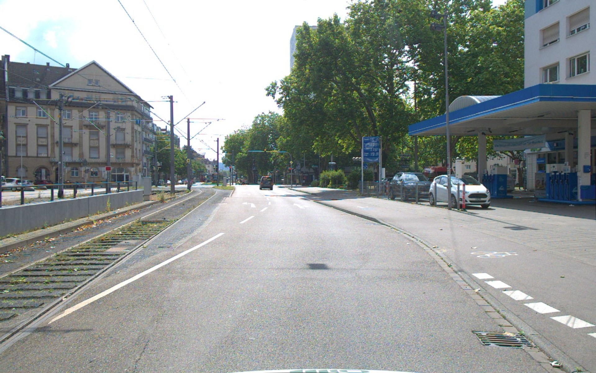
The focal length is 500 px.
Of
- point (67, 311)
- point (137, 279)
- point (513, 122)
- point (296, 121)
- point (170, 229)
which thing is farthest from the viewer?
point (296, 121)

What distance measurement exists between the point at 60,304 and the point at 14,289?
1274 mm

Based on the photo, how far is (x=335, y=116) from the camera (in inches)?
2000

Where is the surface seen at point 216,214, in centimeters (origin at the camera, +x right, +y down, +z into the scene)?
(-348, 120, 2028)

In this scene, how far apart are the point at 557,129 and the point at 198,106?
26125mm

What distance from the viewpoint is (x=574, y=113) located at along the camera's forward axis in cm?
2575

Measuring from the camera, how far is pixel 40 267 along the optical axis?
8.56m

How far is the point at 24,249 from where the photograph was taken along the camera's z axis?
422 inches

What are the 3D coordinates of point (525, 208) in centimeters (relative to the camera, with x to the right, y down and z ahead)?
(964, 103, 2173)

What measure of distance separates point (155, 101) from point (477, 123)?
23.9 m

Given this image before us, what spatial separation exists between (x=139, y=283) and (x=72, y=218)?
958 centimetres

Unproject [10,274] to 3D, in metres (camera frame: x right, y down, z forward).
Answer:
(-4.70, 1.40, 8.06)

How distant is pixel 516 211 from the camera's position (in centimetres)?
1987

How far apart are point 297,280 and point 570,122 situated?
29.7 meters

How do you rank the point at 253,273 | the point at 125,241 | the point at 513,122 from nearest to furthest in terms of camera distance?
the point at 253,273 → the point at 125,241 → the point at 513,122

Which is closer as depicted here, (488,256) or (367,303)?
(367,303)

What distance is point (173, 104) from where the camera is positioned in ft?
128

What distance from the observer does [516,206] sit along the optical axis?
22.9 metres

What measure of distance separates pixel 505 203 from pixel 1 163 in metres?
22.5

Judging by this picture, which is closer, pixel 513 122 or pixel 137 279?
pixel 137 279

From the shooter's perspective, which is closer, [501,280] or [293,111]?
[501,280]

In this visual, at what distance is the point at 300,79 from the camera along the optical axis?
2215 inches

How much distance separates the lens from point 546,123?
1235 inches
